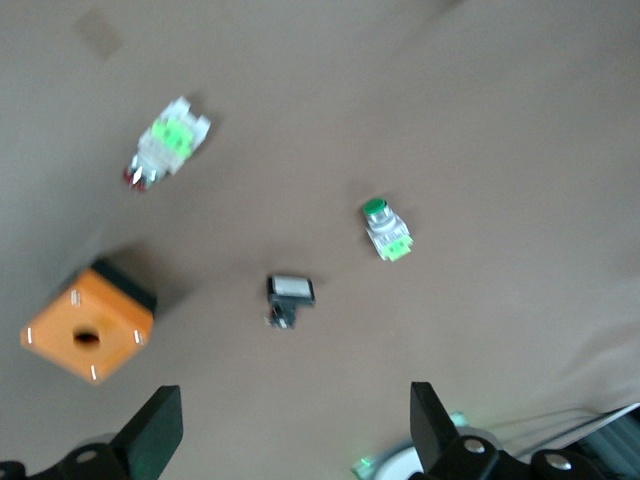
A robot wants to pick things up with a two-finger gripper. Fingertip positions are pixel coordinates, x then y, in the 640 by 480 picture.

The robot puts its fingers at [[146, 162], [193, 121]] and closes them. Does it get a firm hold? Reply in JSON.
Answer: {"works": false, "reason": "too_narrow"}

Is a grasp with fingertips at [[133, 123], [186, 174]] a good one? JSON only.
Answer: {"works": true}

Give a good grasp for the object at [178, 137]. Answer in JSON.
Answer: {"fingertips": [[136, 123], [192, 168]]}

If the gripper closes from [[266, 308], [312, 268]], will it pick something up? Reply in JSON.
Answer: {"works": false, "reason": "slips"}

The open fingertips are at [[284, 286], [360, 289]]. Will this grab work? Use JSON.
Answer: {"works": false, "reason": "finger_hits_object"}

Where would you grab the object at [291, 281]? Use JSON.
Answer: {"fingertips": [[257, 299], [319, 289]]}

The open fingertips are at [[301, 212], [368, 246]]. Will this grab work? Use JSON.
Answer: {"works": false, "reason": "finger_hits_object"}

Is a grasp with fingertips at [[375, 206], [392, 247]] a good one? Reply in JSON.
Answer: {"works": false, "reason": "finger_hits_object"}

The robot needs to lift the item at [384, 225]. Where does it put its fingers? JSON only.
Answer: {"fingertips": [[360, 238], [406, 212]]}

